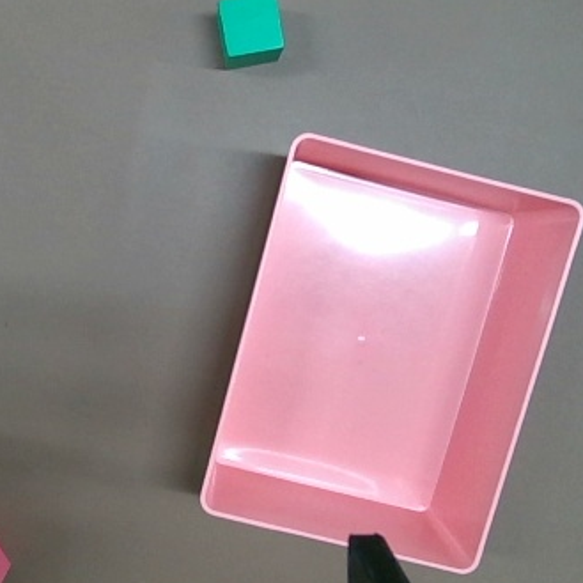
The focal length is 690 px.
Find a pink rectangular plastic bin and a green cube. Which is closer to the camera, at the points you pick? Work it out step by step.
Pink rectangular plastic bin: pixel (410, 284), depth ~ 64.4 cm
Green cube: pixel (252, 41), depth ~ 57.5 cm
Depths: 57.5 < 64.4
Closer: green cube
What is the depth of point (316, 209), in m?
0.64
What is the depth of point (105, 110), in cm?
63.3
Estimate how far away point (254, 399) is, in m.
0.66
